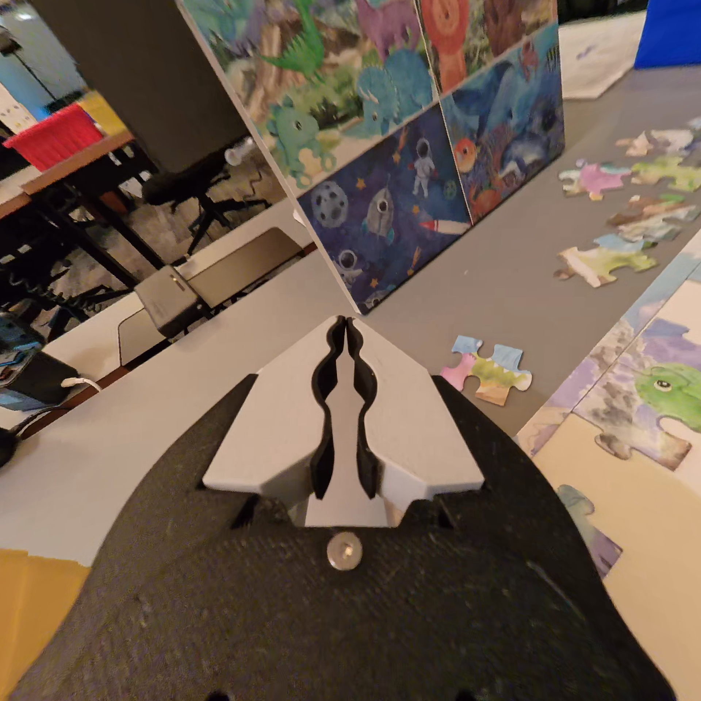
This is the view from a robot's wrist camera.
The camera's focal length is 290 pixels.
Q1. Estimate the distance from the camera to the grey table located at (493,281). I need it in centimeters.
A1. 25.2 centimeters

Q2. From where this photo was taken, how far away is the picture board located at (379,150) (centimeters)?
A2. 23.0 centimeters

Q3. How distant is the grey table located at (493,281) from the picture board located at (379,150) (centimeters)?
A3. 14.1 centimeters

Q4. what depth is point (491,372) at
I need it in centimeters.
A4. 20.5 centimeters

Q5. Are the camera and point (559,399) separated by more than 40 centimeters? Answer yes or no.
A5. no

Q6. Distance, point (491,372) to point (559,399) (centimeters)?
A6. 4.1 centimeters

Q7. Let me know whether point (39,157) is farther from the camera than 200 centimeters. Answer yes or no.
A7. no

Q8. Tell me if point (552,655) is beyond 9 centimeters from the camera. Answer yes or no.
A8. no

